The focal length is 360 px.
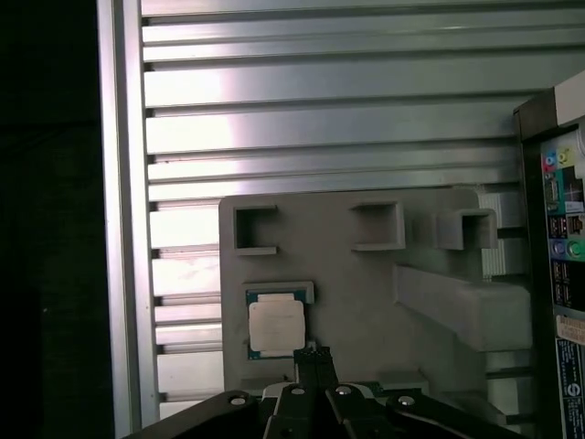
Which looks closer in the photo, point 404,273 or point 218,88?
point 404,273

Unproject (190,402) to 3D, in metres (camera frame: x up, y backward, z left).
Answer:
(-0.149, -0.299, 0.083)

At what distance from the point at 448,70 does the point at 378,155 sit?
0.097 metres

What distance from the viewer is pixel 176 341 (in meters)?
0.301

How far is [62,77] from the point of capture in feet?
3.715

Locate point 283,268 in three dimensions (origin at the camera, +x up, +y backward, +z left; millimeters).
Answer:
(-37, -299, 6)

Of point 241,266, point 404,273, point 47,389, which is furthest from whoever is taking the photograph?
point 47,389

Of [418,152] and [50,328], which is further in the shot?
[50,328]

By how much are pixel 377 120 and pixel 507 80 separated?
121 millimetres

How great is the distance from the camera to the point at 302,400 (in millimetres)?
105

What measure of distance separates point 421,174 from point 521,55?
0.457ft

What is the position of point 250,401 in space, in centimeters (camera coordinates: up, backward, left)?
(-5.1, -10.4, 1.2)

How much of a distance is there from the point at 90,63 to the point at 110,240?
1.096m

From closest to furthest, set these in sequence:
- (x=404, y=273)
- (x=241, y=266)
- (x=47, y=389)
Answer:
(x=404, y=273) < (x=241, y=266) < (x=47, y=389)

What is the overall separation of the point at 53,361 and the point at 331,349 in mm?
1172

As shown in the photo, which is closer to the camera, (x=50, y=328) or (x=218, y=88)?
(x=218, y=88)

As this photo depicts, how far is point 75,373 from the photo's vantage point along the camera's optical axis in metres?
1.117

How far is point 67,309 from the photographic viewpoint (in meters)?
1.123

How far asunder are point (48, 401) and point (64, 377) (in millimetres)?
84

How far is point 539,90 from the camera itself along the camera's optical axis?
0.314m

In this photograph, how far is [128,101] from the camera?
1.006 feet

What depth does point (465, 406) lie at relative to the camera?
285 millimetres

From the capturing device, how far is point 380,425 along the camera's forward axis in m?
0.091
